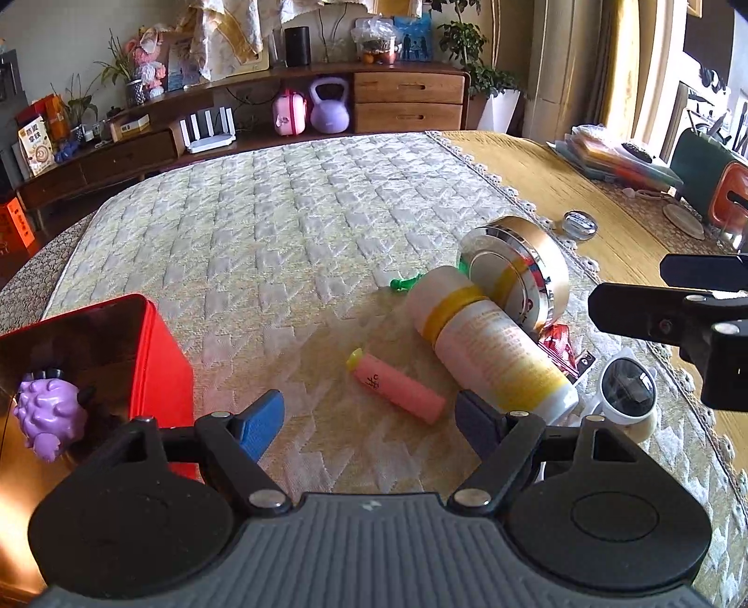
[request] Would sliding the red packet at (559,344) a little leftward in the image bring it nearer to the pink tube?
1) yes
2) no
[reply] 1) yes
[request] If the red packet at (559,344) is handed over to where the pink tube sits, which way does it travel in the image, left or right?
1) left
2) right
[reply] 1) left
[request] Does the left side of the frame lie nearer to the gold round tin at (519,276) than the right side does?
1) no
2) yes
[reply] 1) no
